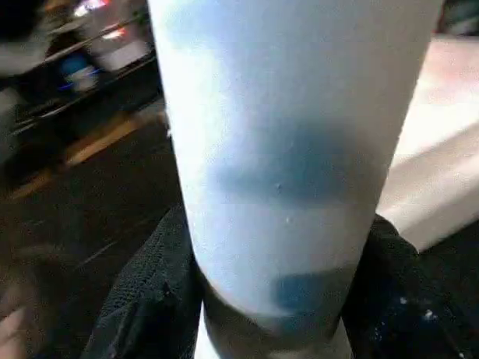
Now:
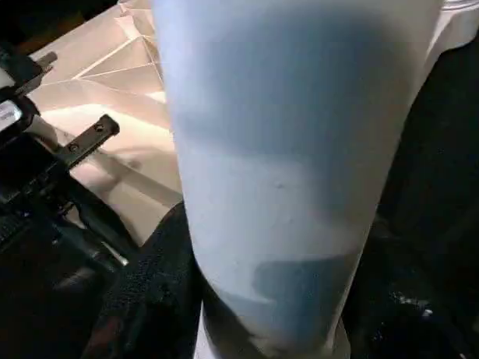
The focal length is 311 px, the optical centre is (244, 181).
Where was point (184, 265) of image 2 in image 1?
on the gripper
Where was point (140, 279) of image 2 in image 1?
on the gripper
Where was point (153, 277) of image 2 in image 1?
on the gripper
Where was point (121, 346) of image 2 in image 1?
on the gripper
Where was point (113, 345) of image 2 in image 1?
on the gripper
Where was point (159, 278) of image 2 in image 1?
on the gripper
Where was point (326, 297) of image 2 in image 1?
on the gripper
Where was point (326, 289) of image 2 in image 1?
on the gripper
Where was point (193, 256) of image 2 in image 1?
on the gripper
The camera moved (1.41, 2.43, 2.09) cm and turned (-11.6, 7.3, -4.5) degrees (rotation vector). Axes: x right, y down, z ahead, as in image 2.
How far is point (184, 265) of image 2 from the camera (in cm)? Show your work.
Match in image 1: it moves with the camera, so can't triangulate
Depth: about 7.1 cm
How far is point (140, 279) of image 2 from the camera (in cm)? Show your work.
Match in image 1: it moves with the camera, so can't triangulate
Depth: about 6.5 cm
